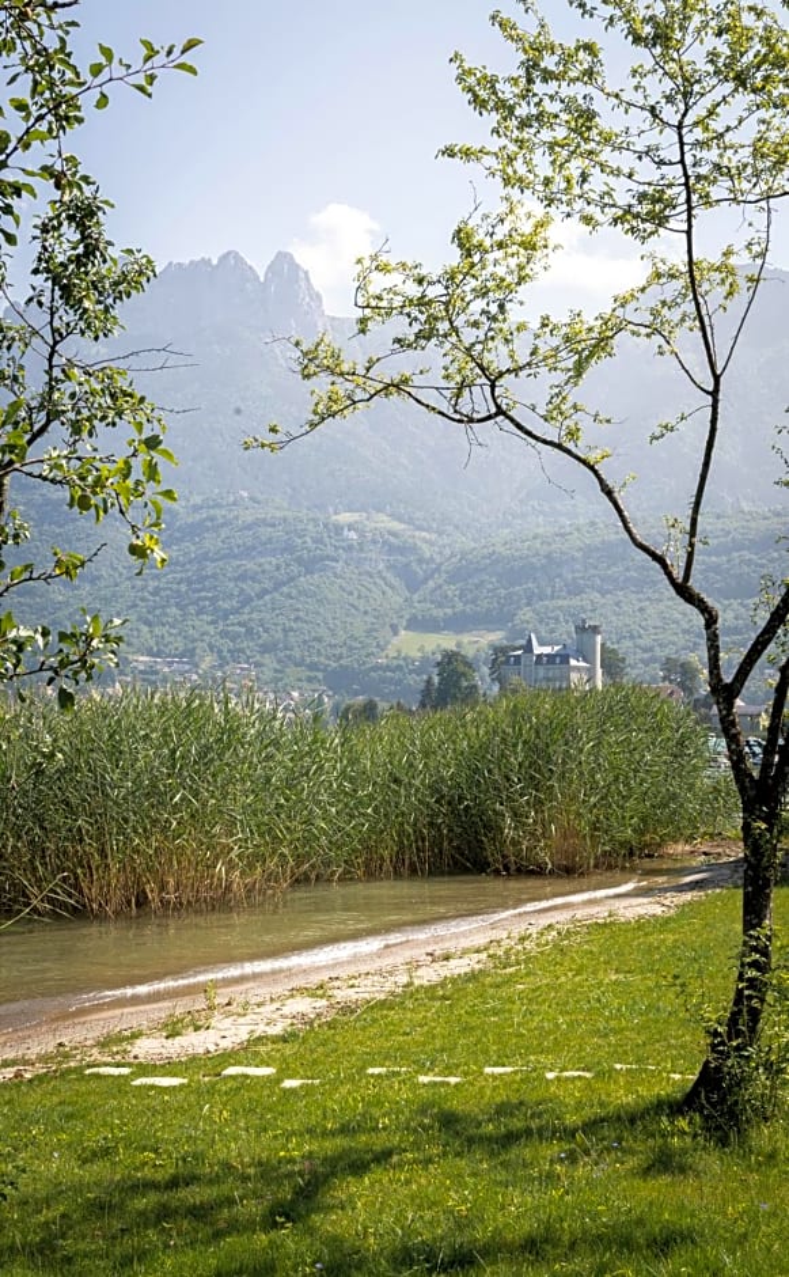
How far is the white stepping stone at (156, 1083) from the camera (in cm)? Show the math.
Opposite edges: (131, 1082), (187, 1082)
Real size ~ 38.0 cm
Size in pixels = 187 - 131 = 56 px
Focal length ~ 1310 px
Distance = focal length * real size / size in pixels = 1310 * 38.0 / 56 = 888.9 cm
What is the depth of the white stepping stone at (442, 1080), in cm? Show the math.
Opposite edges: (417, 1079), (462, 1080)
Real size ~ 28.2 cm
Size in pixels = sqrt((462 - 417)**2 + (1080 - 1079)**2) = 45 px
Distance = focal length * real size / size in pixels = 1310 * 28.2 / 45 = 820.9 cm
